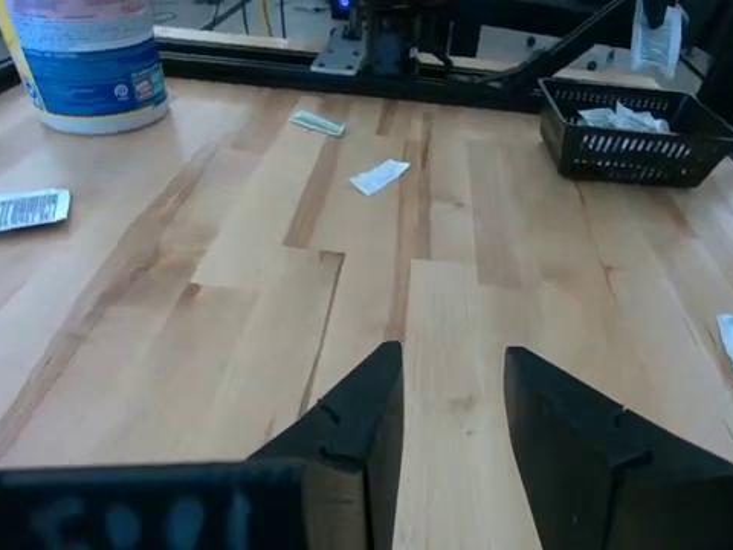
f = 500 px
Query: How much reach is still needed along the approach axis to get level with the small white packet seen at 8,211?
Result: 22.3 centimeters
Query: Q: lateral offset of the small white packet seen at 8,211 from the end effector's fingertips.
Result: Left 28.1 centimeters
